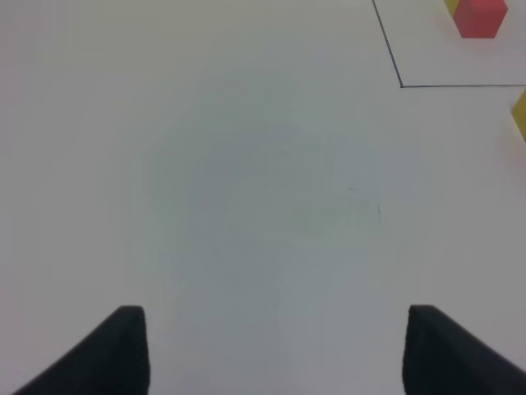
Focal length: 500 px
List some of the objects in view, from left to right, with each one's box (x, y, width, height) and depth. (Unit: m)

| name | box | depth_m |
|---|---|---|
| red block | [454, 0, 54, 38] | 0.546 |
| yellow block | [512, 91, 14, 49] | 0.479 |

